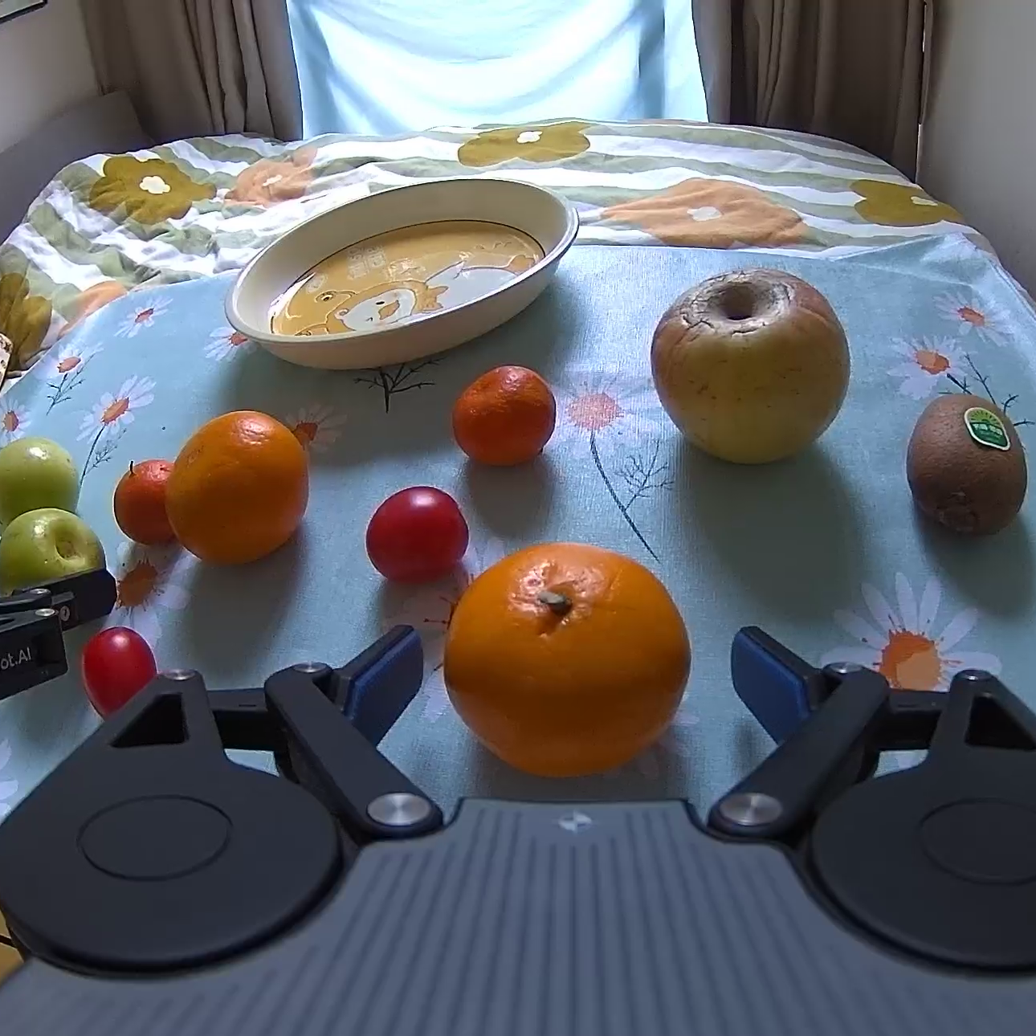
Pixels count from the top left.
In this image, is the small orange @ <566, 646> narrower than 10 cm? Yep
Tell me: the bowl @ <379, 306> or the kiwi @ <968, 483>, which is nearer the camera? Reply in plain English. The kiwi, I think.
